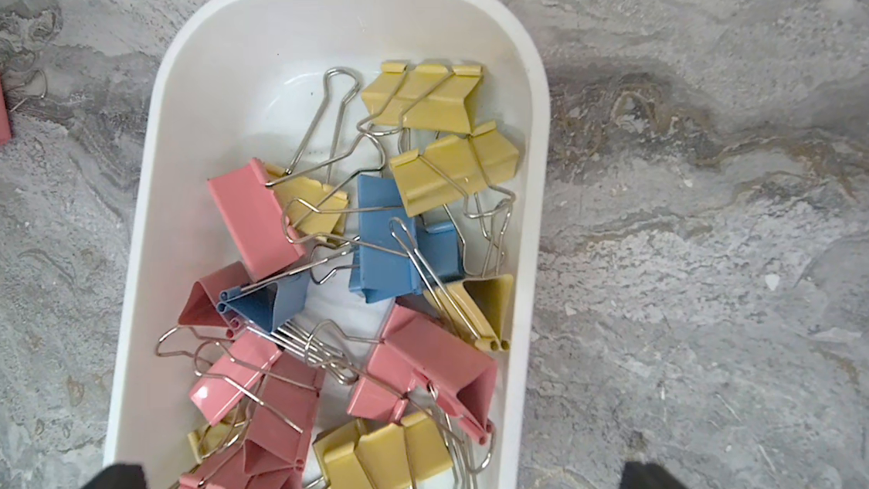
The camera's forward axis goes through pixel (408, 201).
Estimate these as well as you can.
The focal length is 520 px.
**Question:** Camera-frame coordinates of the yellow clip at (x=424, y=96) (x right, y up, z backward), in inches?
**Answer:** (0.7, 1.6, -8.9)

